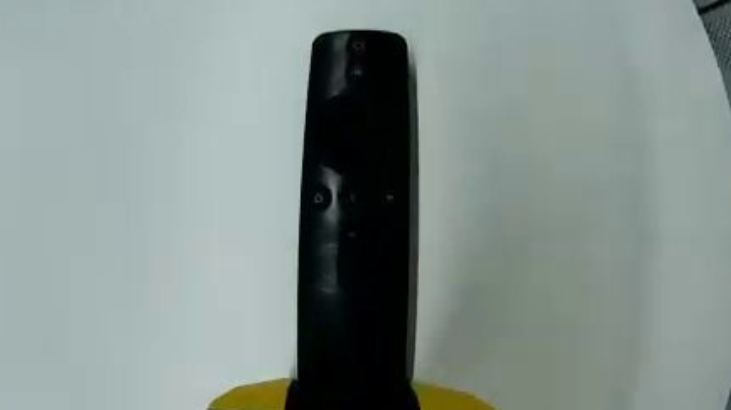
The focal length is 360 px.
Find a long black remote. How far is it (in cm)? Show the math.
Pixel: (357, 157)
Opposite edges: (300, 233), (410, 235)
Span in pixels = sqrt((410 - 300)^2 + (235 - 233)^2) = 110 px
True span: about 3.7 cm
Depth = focal length * true span / span in pixels = 360 * 3.7 / 110 = 12.1 cm
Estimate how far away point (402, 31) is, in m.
0.14
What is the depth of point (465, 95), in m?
0.14
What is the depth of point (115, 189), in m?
0.14
